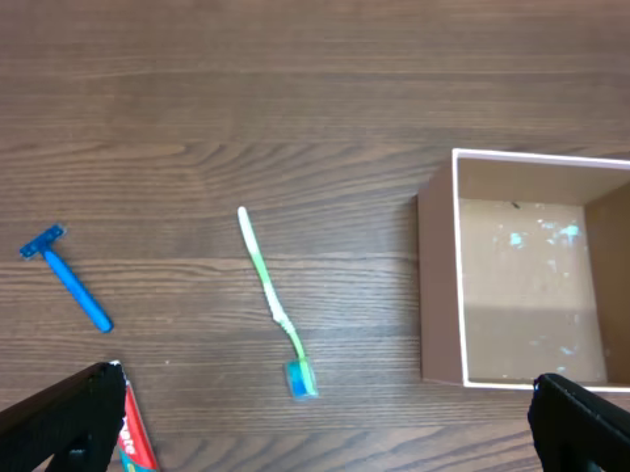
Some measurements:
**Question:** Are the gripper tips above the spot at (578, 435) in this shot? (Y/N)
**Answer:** Y.

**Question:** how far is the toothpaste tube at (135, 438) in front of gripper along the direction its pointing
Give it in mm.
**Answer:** 167 millimetres or so.

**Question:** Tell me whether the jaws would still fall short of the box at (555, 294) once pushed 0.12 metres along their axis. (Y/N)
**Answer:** Y

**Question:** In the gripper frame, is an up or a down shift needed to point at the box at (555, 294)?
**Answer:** Go down.

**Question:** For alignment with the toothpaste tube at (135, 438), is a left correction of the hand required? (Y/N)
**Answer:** Y

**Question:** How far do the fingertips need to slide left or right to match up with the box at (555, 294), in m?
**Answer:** Close to 0.231 metres right.

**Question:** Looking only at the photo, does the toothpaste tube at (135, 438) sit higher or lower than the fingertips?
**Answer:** In the photo, the toothpaste tube at (135, 438) appears lower than the fingertips.

